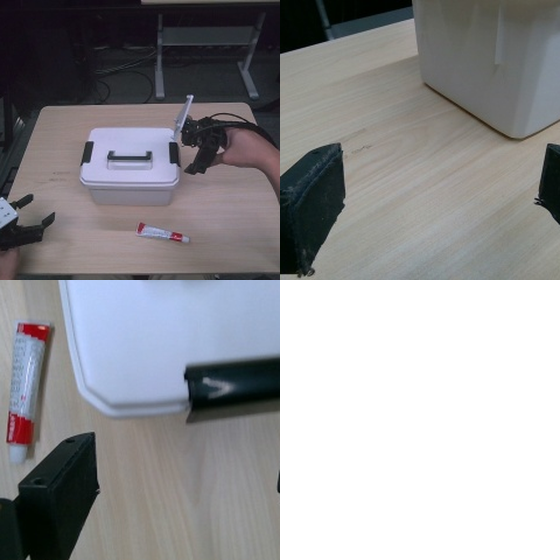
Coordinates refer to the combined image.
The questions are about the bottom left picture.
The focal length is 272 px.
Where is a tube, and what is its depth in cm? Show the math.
Location: (25, 388)
Opposite edges: (12, 460), (34, 324)
Size in the image = √((34 - 12)² + (460 - 324)²) = 138 px
Actual size ≈ 12.9 cm
Distance from the camera = focal length · actual size / size in the image = 272 · 12.9 / 138 = 25.4 cm
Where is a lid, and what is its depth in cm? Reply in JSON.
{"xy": [221, 330], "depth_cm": 13.8}
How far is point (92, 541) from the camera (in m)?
0.277
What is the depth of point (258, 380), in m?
0.139
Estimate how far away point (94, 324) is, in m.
0.131
